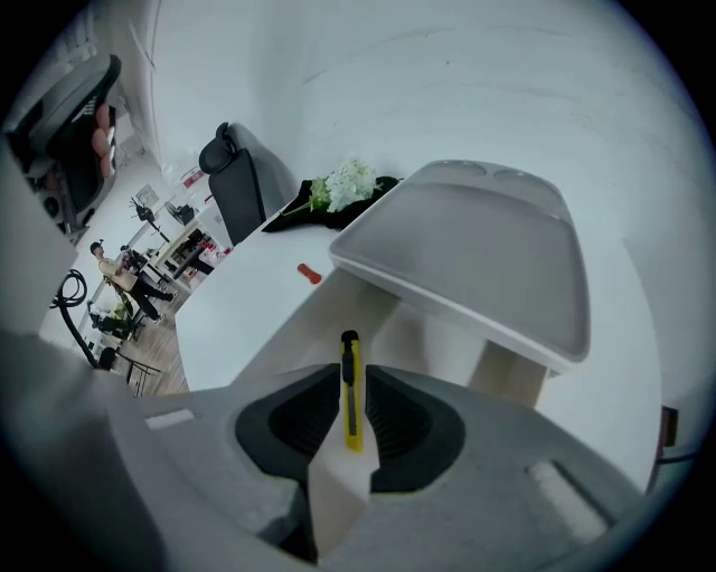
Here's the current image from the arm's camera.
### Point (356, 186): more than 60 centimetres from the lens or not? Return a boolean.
false

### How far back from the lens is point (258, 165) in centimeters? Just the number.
59.8

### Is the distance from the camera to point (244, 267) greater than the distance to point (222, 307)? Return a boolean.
true

